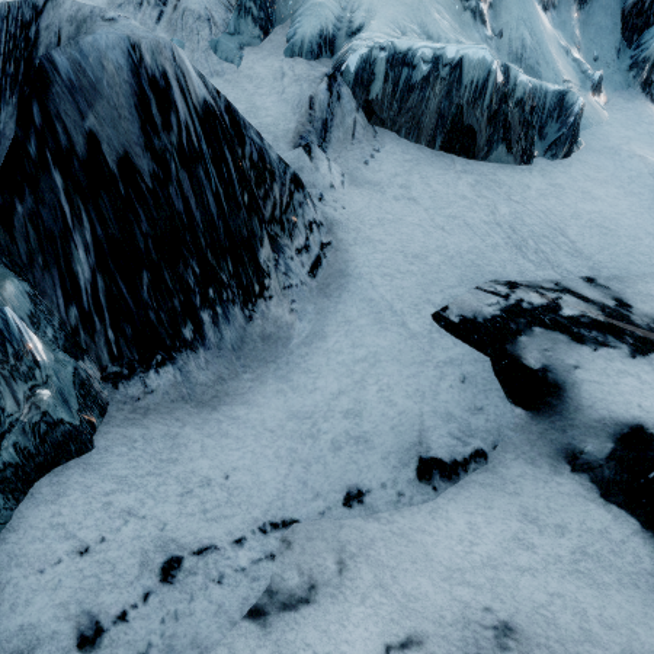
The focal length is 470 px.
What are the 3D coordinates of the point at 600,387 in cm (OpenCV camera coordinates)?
(268, 62, 469)

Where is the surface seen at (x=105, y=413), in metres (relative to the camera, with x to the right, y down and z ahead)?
(-1.88, 0.74, 3.79)

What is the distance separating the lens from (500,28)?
404 inches

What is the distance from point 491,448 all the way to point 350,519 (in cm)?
151

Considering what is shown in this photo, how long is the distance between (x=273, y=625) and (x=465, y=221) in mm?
5841

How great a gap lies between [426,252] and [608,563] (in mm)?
3962

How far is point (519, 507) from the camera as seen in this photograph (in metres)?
3.76

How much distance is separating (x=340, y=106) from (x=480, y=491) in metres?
6.09

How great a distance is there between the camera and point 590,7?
11847 mm

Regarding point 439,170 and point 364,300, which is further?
point 439,170

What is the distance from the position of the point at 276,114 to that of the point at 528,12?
666 centimetres

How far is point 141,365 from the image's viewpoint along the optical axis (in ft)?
13.5

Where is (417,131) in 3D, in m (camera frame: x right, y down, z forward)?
(1.42, -3.08, 7.90)

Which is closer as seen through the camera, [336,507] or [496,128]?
[336,507]

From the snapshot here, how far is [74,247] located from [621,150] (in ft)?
34.3

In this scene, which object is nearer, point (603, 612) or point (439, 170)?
point (603, 612)

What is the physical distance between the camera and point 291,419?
14.1 ft

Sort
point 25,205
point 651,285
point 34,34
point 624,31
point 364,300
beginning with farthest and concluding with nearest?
point 624,31 → point 651,285 → point 364,300 → point 34,34 → point 25,205

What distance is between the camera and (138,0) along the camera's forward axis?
26.6 ft

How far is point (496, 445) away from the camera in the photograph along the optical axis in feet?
14.0

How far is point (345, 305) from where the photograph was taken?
5.21 metres

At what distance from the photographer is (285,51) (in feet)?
27.2

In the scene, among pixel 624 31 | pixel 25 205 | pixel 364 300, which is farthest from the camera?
pixel 624 31
